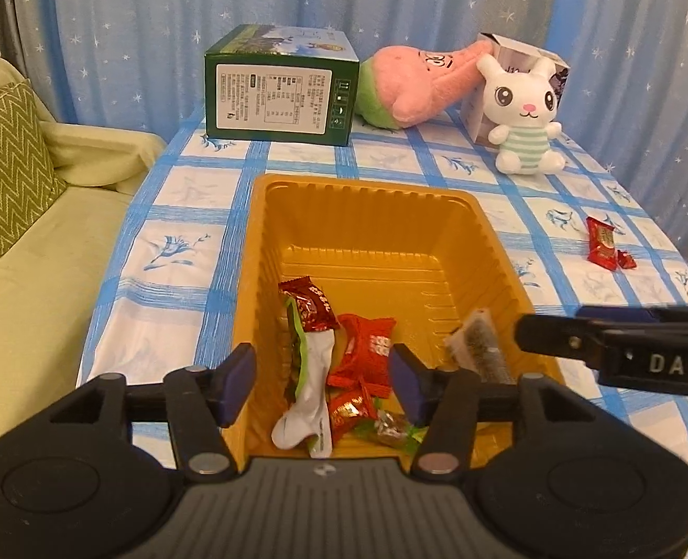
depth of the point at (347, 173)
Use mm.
The distance from the camera to the point at (347, 173) is 485 millimetres.
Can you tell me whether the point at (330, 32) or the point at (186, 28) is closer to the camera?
In the comparison between the point at (330, 32) and the point at (186, 28), the closer to the camera is the point at (330, 32).
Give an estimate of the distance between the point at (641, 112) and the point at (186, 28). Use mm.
Measured point to point, the point at (641, 112) and the point at (186, 28) are 1140 millimetres apart.
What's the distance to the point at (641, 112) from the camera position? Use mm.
The camera is separated from the point at (641, 112) by 676 millimetres.
